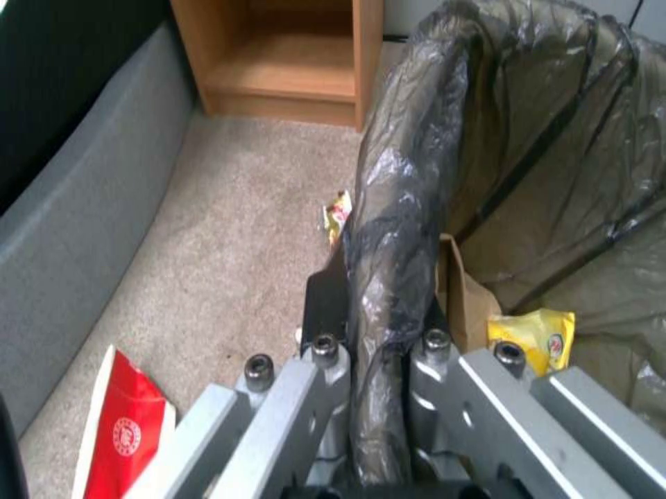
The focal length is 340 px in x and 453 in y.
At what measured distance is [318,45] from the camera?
83.5cm

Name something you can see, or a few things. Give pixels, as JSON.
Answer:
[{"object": "brown paper bag", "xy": [462, 298]}]

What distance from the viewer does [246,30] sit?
89.8 centimetres

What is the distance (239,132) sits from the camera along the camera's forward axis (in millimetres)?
803

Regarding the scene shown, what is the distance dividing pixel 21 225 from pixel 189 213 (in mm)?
271

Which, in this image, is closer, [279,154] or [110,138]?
[110,138]

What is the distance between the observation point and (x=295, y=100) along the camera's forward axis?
2.551 ft

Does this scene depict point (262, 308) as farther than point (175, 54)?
No

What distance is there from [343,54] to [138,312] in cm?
60.7

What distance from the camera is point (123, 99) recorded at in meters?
0.594

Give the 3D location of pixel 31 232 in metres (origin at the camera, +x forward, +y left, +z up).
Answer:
(0.462, 0.413, 0.025)

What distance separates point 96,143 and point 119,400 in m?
0.309

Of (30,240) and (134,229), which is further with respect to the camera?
(134,229)

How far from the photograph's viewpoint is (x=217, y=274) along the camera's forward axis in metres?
0.615

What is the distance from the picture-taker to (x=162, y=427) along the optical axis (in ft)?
1.583

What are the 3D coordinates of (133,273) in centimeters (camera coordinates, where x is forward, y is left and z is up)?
(62.9, 37.0, -2.4)

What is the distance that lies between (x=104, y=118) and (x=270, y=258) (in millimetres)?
327

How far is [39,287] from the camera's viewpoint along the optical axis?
0.480m
